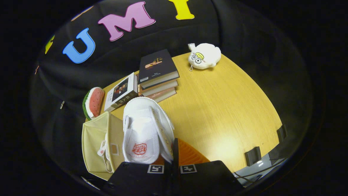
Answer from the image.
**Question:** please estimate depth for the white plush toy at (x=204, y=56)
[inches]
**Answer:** 16.6 inches from the camera.

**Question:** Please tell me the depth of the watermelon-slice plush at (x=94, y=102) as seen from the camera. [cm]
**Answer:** Estimated at 46.4 centimetres.

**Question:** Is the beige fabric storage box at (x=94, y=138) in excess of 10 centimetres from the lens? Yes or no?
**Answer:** Yes

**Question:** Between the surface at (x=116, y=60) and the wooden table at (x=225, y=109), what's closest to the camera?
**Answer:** That's the wooden table at (x=225, y=109).

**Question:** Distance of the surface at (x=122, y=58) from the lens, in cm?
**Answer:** Roughly 59.8 centimetres.

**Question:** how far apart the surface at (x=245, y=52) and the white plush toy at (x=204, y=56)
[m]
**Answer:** It comes to 0.607 metres.

